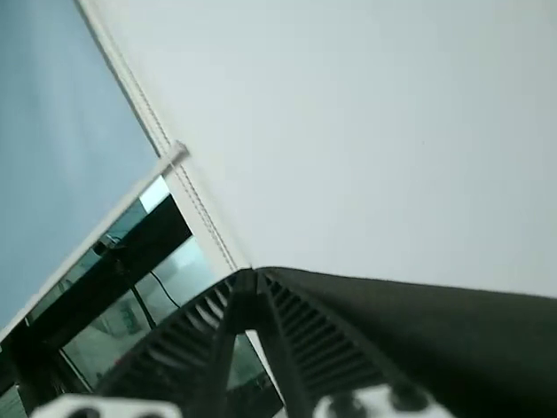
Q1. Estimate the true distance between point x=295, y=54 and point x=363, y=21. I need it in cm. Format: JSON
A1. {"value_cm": 9.3}

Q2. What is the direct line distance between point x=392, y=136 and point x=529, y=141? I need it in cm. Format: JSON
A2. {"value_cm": 14.2}

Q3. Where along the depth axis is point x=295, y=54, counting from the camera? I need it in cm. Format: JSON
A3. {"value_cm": 53.4}

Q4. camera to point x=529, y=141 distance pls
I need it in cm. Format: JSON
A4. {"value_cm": 43.8}

